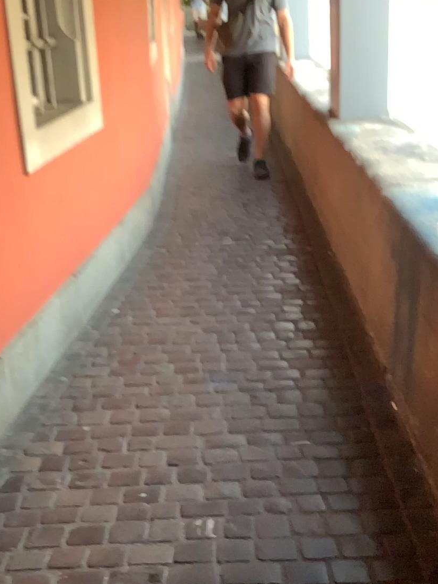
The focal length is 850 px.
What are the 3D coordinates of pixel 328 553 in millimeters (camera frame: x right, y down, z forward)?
(273, 654, 2118)

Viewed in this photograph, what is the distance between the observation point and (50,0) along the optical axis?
3409 millimetres

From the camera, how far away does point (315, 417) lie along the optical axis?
2777mm

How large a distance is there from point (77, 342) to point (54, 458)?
2.93 ft

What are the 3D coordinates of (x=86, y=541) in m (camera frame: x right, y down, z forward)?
(-0.35, 0.65, 2.21)

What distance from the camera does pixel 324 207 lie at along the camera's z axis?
172 inches

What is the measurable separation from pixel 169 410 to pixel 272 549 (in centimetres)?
83

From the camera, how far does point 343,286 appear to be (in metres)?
3.89

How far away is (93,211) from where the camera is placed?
3873mm

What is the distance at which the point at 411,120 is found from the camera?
4.13 meters

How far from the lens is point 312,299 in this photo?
3803mm

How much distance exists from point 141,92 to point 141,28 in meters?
0.35

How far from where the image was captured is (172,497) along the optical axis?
2.38 metres

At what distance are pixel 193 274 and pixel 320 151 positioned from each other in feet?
3.22

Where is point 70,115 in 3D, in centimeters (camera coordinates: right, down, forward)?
(-62, -73, 354)

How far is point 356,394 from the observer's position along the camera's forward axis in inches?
115
